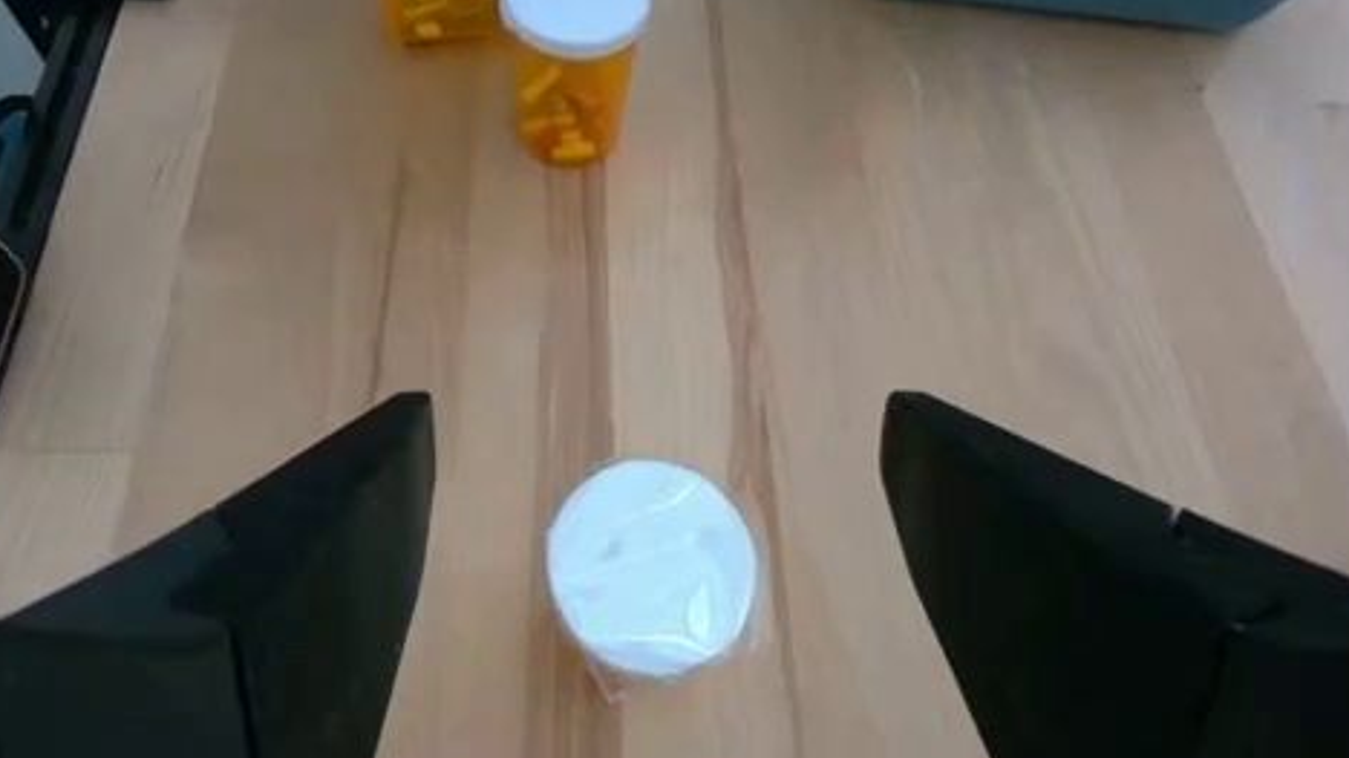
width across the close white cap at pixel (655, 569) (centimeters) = 4.5
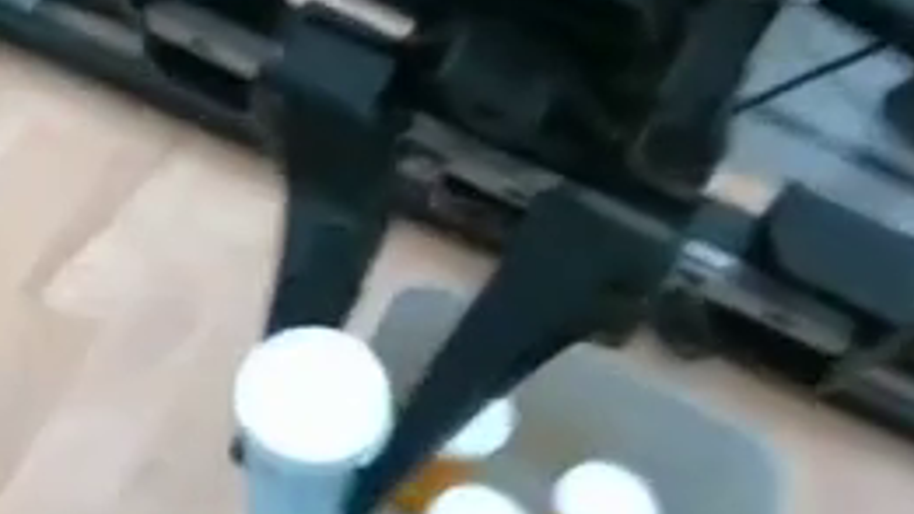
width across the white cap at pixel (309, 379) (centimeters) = 2.7
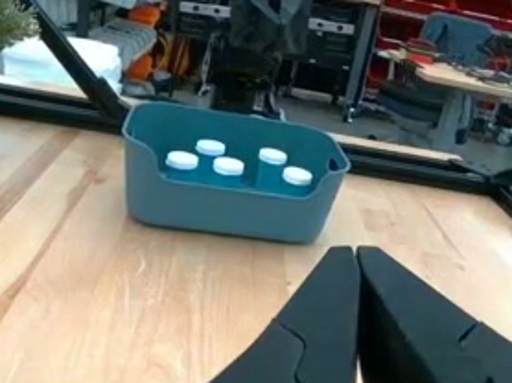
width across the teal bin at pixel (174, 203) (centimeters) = 18.3
